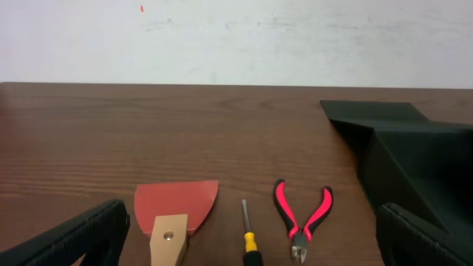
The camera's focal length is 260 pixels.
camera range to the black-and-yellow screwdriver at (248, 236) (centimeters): 26.5
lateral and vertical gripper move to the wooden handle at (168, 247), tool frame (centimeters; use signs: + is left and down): (8.2, 14.0)
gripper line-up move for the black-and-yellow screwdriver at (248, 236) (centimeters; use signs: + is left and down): (0.6, 14.8)
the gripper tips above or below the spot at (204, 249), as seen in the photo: above
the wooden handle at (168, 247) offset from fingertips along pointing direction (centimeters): 9.6
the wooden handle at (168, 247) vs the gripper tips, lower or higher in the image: lower
